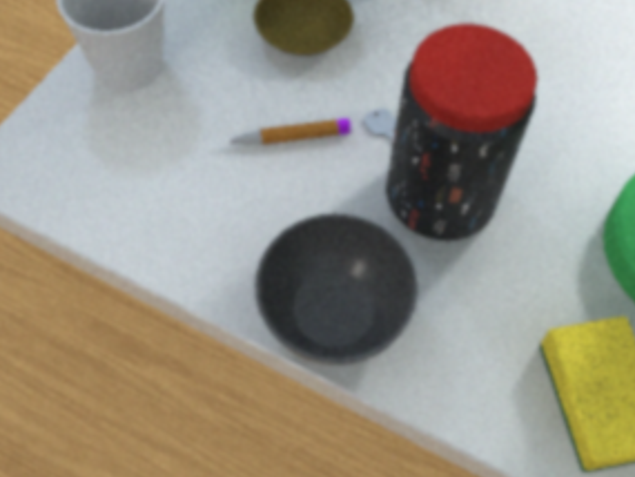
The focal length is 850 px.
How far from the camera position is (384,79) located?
0.70 m

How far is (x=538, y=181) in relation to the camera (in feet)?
2.14

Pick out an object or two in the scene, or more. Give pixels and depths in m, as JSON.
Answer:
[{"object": "marker", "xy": [295, 132], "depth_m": 0.655}, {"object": "bowl", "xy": [335, 288], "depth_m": 0.602}]

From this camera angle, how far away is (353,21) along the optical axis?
27.66 inches

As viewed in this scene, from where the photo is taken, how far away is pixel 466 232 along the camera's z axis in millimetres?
613

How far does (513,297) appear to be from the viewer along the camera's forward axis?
60.6cm

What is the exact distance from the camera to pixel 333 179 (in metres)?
0.65

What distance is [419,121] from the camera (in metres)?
0.52
